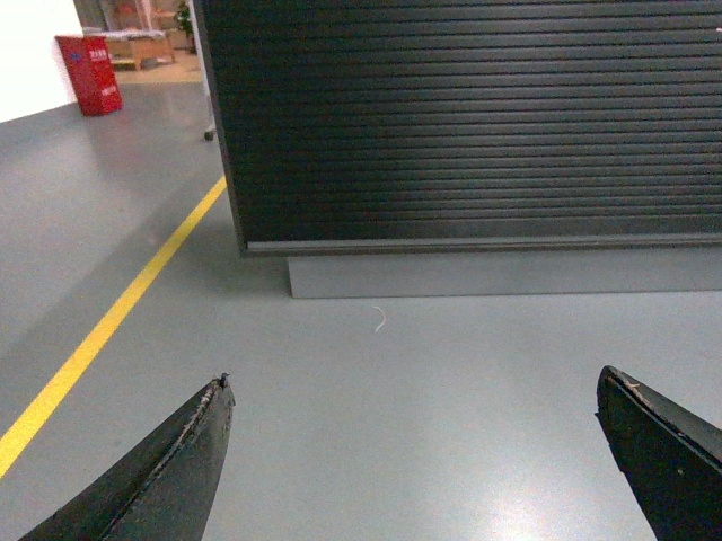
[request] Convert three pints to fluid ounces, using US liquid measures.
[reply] 48 fluid ounces
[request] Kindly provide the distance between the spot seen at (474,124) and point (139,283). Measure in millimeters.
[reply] 933 mm
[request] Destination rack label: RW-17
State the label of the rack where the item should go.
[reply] RW-17
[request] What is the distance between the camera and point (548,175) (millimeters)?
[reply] 910 mm
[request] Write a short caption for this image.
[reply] Gripper facing a black ribbed panel
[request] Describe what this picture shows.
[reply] Two dark gripper fingers reach into view over a smooth grey floor with a yellow line, facing a large black ribbed panel, with a red object and wooden furniture in the background.
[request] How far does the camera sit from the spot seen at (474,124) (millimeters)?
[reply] 861 mm
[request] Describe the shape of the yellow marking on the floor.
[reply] A long, straight stripe
